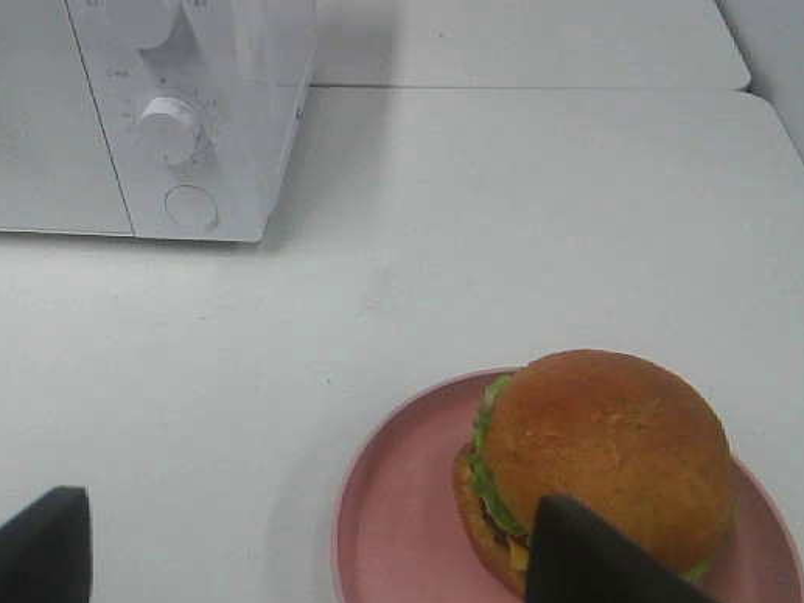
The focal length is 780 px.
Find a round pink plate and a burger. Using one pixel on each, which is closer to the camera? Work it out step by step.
Round pink plate: pixel (403, 583), depth ≈ 37.1 cm
Burger: pixel (605, 443), depth ≈ 30.1 cm
Depths: 30.1 < 37.1
Answer: burger
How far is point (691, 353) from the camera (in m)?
0.468
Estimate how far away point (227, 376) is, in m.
0.476
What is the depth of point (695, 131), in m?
0.620
